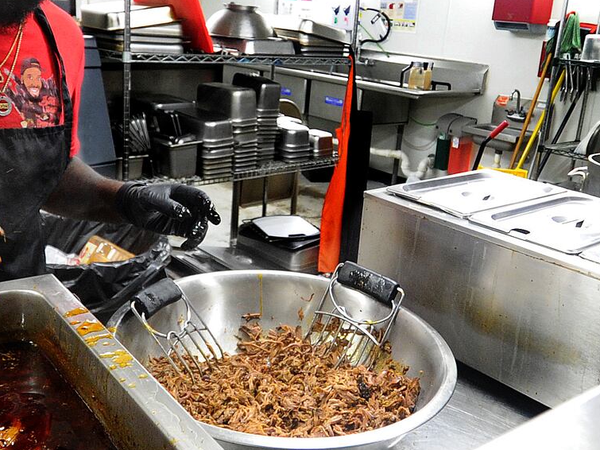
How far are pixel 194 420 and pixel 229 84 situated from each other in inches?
111

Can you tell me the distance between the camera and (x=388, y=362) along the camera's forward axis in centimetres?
173

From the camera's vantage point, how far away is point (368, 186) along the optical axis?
649 cm

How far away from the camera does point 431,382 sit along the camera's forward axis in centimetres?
157

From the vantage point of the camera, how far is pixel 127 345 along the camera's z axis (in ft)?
5.13

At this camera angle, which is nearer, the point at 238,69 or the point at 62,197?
the point at 62,197

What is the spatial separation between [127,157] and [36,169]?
42.7 inches

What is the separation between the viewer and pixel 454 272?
1.95 metres

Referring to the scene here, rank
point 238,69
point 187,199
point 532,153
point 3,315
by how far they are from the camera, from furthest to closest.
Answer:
point 238,69, point 532,153, point 187,199, point 3,315

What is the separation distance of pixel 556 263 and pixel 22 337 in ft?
4.32

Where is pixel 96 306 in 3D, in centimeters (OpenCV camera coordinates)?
(-78, 31, 242)

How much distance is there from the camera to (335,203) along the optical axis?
10.2 feet

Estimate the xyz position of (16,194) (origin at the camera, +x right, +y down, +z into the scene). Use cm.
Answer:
(-91, -10, 199)

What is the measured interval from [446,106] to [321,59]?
2927mm

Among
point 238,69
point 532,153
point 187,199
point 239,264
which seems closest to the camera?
point 187,199

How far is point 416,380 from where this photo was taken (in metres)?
1.63

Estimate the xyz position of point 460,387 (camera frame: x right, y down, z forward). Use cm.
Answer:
(45, 46, 190)

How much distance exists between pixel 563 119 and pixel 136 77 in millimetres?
3543

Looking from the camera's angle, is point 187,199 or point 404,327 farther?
point 187,199

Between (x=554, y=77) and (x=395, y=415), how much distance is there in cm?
462

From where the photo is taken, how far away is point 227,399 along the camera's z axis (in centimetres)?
152

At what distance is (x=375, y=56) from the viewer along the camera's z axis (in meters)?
6.71

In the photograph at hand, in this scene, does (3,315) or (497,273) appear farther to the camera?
(497,273)
